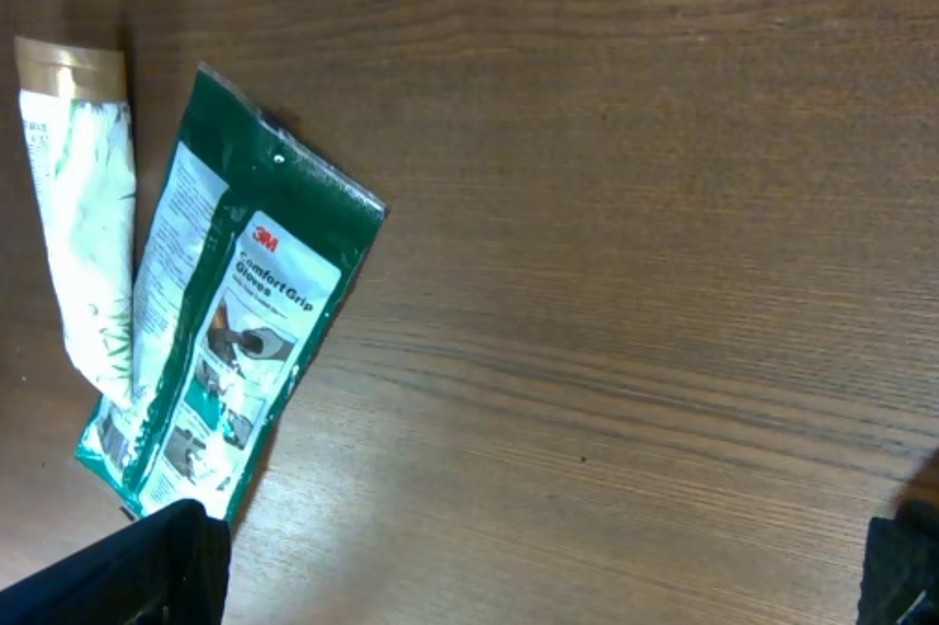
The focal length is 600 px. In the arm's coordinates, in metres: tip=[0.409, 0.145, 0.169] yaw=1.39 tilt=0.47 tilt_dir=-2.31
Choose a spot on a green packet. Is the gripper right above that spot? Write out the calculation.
Green packet: at (264, 229)
Where the gripper would land: (679, 330)
Offset right in the image ~ -0.217 m
Offset up in the image ~ 0.040 m
Image right, in the arm's axes = (cos(yaw), sin(yaw)) = (cos(1.39), sin(1.39)) = (0.180, 0.984)
Image up, in the arm's axes = (-sin(yaw), cos(yaw)) = (-0.984, 0.180)
Move = offset right * image right + offset up * image up = -0.217 * (0.180, 0.984) + 0.040 * (-0.984, 0.180) = (-0.078, -0.206) m
Goal = tip + move = (0.409, 0.145) + (-0.078, -0.206) = (0.331, -0.061) m
Distance to move = sqrt((-0.078)**2 + (-0.206)**2) = 0.220 m
Lined up (within 0.02 m)? 0.220 >= 0.02, so no
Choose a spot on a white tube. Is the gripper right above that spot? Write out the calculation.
White tube: at (75, 108)
Where the gripper would land: (679, 330)
Offset right in the image ~ -0.311 m
Offset up in the image ~ 0.103 m
Image right, in the arm's axes = (cos(yaw), sin(yaw)) = (cos(1.39), sin(1.39)) = (0.180, 0.984)
Image up, in the arm's axes = (-sin(yaw), cos(yaw)) = (-0.984, 0.180)
Move = offset right * image right + offset up * image up = -0.311 * (0.180, 0.984) + 0.103 * (-0.984, 0.180) = (-0.157, -0.287) m
Goal = tip + move = (0.409, 0.145) + (-0.157, -0.287) = (0.252, -0.142) m
Distance to move = sqrt((-0.157)**2 + (-0.287)**2) = 0.327 m
Lined up (within 0.02 m)? 0.327 >= 0.02, so no
